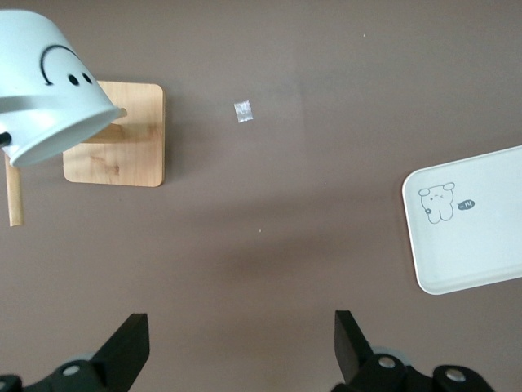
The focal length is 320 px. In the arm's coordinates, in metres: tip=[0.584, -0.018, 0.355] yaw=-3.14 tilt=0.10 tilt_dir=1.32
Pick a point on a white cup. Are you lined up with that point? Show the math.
White cup: at (55, 105)
Spot straight below the gripper: (262, 196)
Gap right in the image: about -0.141 m
Gap up in the image: about 0.118 m
Image right, in the arm's axes = (cos(yaw), sin(yaw)) = (cos(-3.14), sin(-3.14)) = (-1.000, -0.002)
Image up, in the arm's axes = (-sin(yaw), cos(yaw)) = (0.002, -1.000)
Move = gap right * image right + gap up * image up = -0.141 * (-1.000, -0.002) + 0.118 * (0.002, -1.000) = (0.141, -0.118) m
New position = tip + move = (0.584, -0.018) + (0.141, -0.118) = (0.725, -0.136) m
Length of the move = sqrt(0.141^2 + (-0.118)^2) = 0.184 m
Lined up (within 0.02 m)? 0.184 >= 0.02, so no
